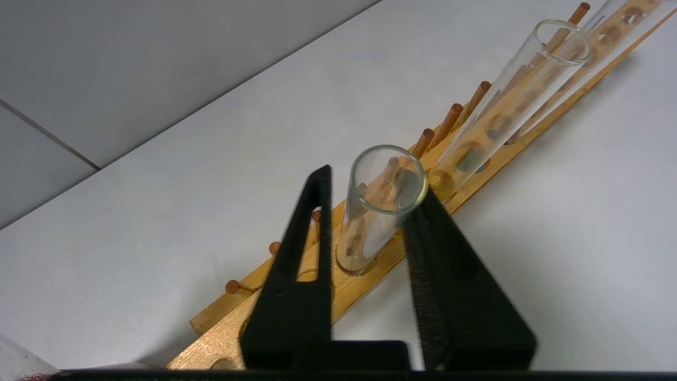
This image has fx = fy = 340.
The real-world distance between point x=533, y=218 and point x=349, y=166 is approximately 15.6 cm.
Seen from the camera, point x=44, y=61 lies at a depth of 20.3 cm.
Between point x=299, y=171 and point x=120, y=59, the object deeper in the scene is point x=299, y=171.
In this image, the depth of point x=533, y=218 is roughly 27.6 cm.
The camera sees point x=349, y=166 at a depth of 29.3 cm.
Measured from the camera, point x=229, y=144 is 30.0 cm away.
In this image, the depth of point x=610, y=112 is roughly 31.9 cm.
